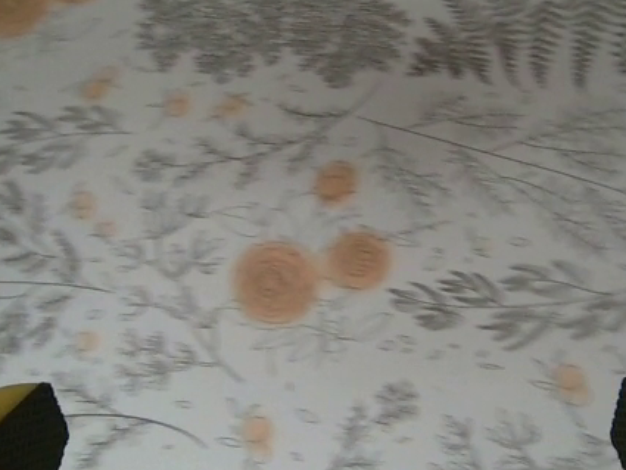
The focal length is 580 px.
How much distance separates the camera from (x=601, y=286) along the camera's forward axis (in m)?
0.251

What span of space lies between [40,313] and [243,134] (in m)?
0.133

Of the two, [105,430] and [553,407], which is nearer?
[553,407]

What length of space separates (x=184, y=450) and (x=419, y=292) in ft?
0.419

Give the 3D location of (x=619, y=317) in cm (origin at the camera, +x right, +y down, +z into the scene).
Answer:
(13.4, 3.6, 24.9)

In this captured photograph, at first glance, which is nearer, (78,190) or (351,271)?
(351,271)

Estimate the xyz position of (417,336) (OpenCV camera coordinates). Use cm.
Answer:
(4.7, 4.5, 26.1)

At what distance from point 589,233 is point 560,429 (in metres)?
0.086

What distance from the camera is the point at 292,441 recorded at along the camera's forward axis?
26.3 centimetres

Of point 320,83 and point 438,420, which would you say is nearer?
point 438,420

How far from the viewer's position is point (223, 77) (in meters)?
0.293

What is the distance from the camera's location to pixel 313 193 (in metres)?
0.277

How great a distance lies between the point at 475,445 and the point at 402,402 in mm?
35

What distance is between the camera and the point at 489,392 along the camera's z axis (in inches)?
9.96

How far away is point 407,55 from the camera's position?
279 millimetres

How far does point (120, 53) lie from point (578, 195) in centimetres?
24.2

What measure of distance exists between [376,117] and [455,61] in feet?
0.158

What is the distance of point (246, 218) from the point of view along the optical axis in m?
0.280

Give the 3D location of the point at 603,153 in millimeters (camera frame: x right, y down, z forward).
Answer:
(134, -37, 258)

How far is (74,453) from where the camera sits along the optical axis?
278 millimetres

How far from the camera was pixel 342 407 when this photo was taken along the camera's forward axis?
0.859ft
